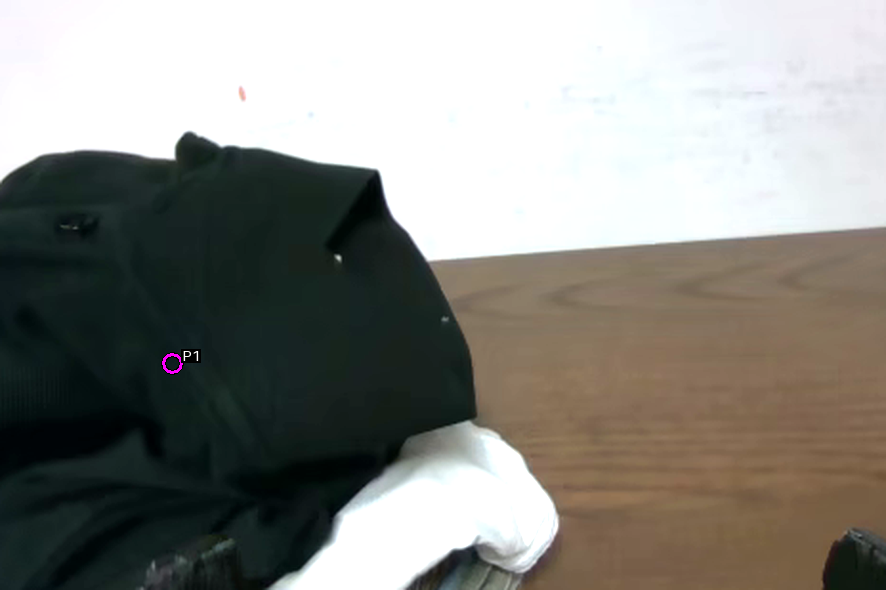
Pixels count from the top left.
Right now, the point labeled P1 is 5 inches from the gripper tips.
